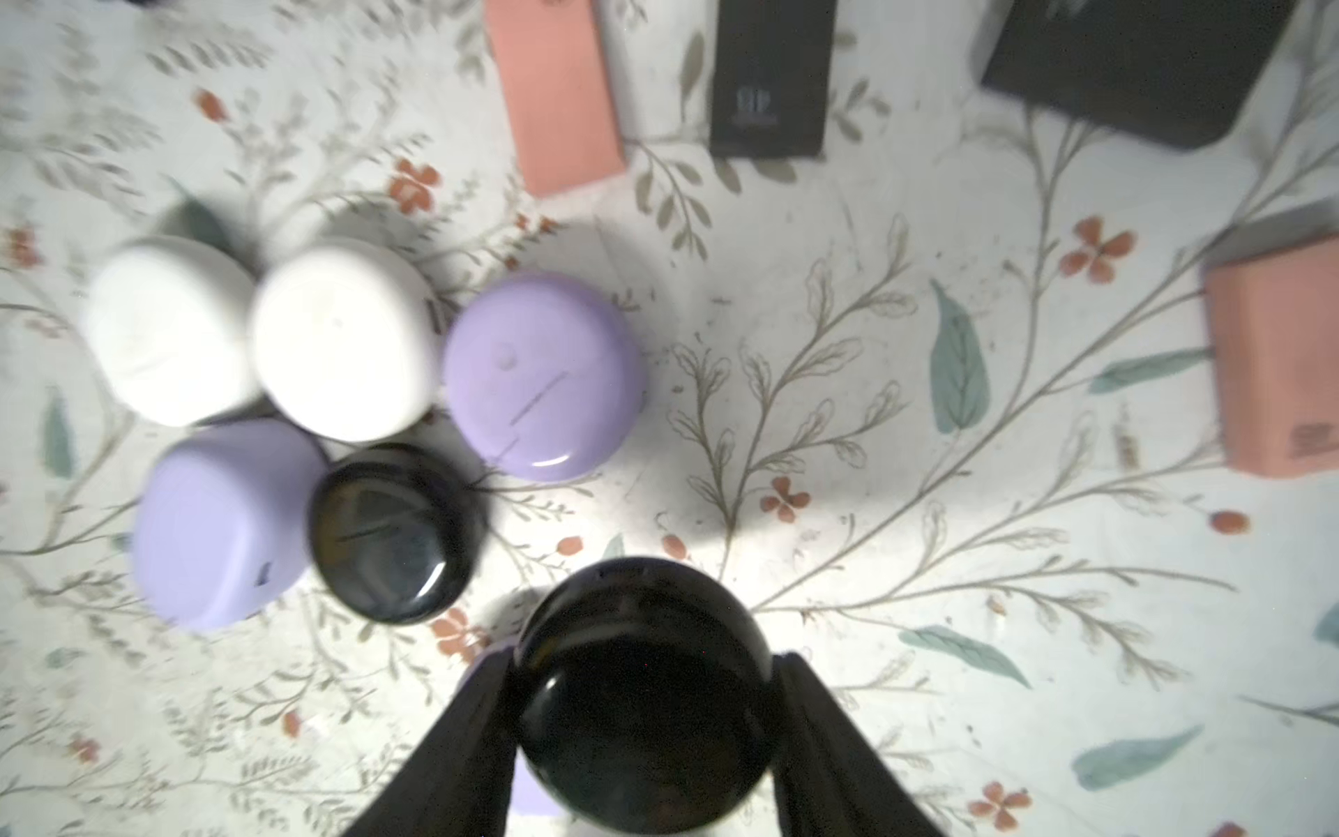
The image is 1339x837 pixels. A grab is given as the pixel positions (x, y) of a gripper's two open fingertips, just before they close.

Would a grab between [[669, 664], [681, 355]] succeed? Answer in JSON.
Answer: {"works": false, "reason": "slips"}

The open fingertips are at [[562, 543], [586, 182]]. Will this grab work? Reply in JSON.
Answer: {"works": true}

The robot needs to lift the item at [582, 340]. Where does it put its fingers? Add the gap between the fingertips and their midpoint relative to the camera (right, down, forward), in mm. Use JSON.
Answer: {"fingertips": [[508, 233], [600, 505]], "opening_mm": 71, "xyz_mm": [-25, -9, 124]}

